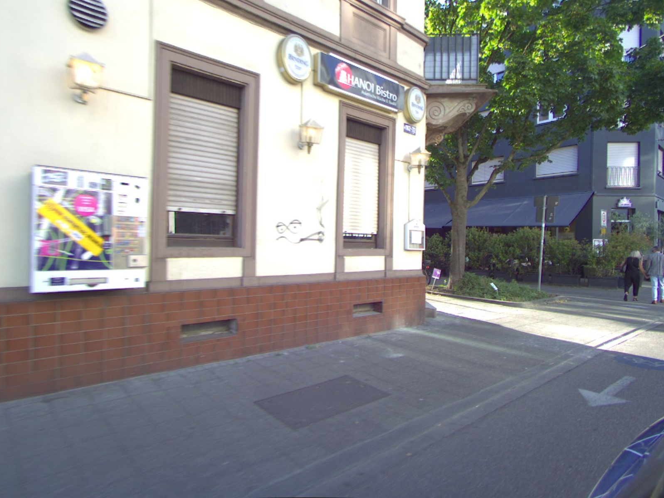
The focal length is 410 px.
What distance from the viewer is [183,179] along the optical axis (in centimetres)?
468

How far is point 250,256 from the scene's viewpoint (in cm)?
510

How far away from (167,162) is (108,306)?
158 cm

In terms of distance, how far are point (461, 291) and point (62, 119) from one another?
10.7 meters

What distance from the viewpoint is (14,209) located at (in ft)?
11.4

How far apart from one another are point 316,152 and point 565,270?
15879 millimetres

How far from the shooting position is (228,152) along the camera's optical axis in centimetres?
506

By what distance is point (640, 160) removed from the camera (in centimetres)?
2052

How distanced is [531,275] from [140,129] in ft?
59.8

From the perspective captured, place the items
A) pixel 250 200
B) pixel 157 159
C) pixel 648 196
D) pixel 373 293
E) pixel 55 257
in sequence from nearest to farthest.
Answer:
pixel 55 257 → pixel 157 159 → pixel 250 200 → pixel 373 293 → pixel 648 196

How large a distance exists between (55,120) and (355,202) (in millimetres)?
4193

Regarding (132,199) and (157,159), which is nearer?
(132,199)

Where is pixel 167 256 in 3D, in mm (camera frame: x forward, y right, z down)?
(4463, -1828, 82)

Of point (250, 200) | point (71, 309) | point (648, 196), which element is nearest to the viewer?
point (71, 309)

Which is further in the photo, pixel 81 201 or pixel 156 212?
pixel 156 212

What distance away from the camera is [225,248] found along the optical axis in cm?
490

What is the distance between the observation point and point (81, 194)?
3488mm

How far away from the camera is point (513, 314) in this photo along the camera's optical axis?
8975 millimetres

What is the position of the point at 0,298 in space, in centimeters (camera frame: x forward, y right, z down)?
(336, -284, 41)

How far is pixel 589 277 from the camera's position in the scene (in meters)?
17.9

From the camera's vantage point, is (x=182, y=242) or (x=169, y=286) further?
(x=182, y=242)

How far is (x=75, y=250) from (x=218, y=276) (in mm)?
1665

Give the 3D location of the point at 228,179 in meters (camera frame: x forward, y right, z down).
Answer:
(5.07, -1.31, -0.84)
